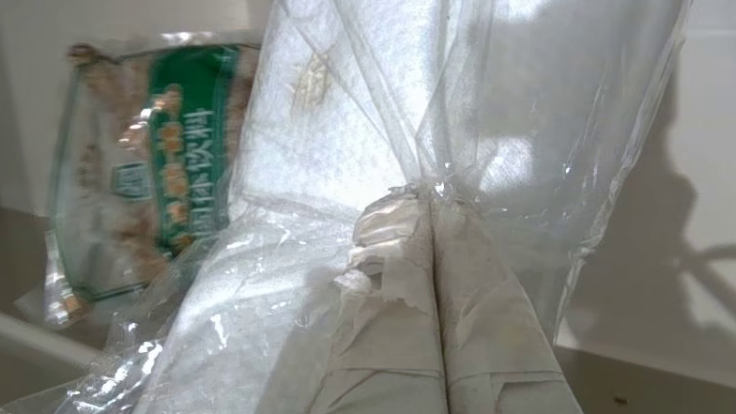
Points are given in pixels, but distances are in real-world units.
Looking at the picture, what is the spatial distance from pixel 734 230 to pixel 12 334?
17.58 inches

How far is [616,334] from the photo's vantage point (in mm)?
356

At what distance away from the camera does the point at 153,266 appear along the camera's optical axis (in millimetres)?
387

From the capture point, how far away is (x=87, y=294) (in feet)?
1.240

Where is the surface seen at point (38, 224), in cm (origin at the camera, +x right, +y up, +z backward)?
(-32.5, -1.8, -59.8)

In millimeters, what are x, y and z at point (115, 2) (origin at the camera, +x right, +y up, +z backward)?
(-192, 155, -472)

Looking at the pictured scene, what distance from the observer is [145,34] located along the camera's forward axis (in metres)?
0.465

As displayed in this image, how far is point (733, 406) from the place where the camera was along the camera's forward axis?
315 mm

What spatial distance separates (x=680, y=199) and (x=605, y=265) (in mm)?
56

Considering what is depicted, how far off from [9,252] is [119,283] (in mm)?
221

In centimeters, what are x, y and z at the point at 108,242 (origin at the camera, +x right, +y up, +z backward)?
(-16.4, -2.3, -38.3)

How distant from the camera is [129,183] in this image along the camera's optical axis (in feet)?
1.295

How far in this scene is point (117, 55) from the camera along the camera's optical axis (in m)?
0.487

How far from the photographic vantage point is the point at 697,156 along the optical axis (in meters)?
0.309

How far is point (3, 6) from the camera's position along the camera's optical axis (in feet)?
1.779

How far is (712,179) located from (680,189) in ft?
0.051

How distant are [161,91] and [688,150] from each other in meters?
0.311

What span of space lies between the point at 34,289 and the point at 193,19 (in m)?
0.240
